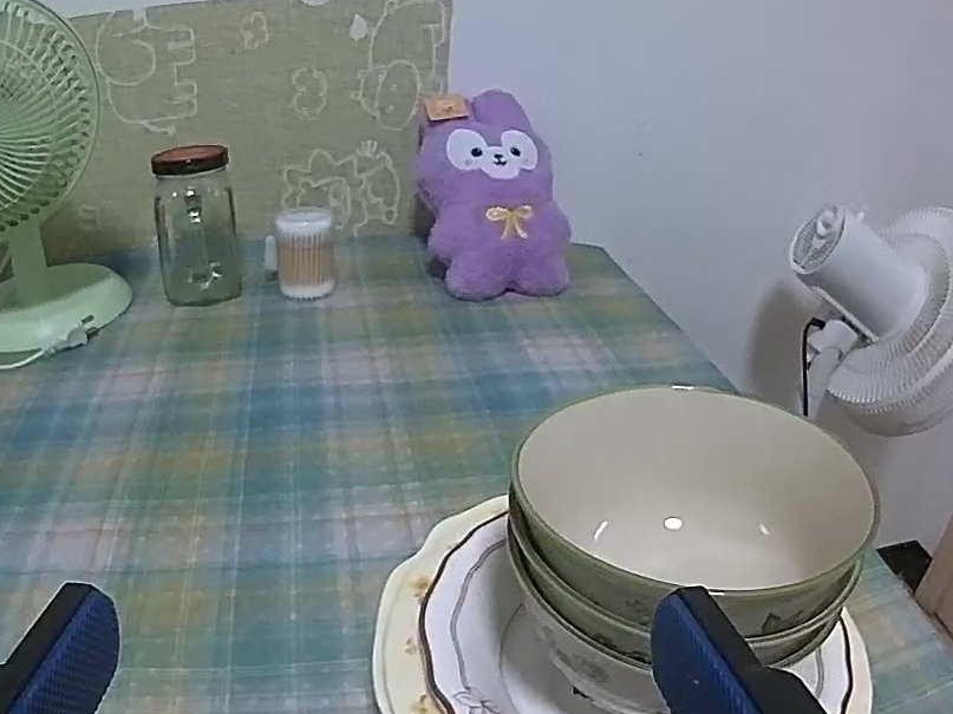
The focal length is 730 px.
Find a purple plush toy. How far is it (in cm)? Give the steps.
Location: (482, 169)
Edges: (430, 209), (552, 187)
Size in the image = √((552 - 430)² + (209 - 187)²) = 124 px
Physical size ≈ 11.9 cm
Distance = focal length · physical size / size in the image = 730 · 11.9 / 124 = 70.1 cm
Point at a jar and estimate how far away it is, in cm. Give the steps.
Location: (194, 205)
Edges: (157, 229), (235, 220)
Size in the image = √((235 - 157)² + (229 - 220)²) = 79 px
Physical size ≈ 7.1 cm
Distance = focal length · physical size / size in the image = 730 · 7.1 / 79 = 65.6 cm
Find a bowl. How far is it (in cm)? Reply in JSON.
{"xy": [646, 493], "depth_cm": 26.5}
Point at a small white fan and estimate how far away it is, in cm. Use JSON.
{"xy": [915, 296], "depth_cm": 65.1}
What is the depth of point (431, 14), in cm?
67.0
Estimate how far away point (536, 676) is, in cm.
27.7
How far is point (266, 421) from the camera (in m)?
0.495
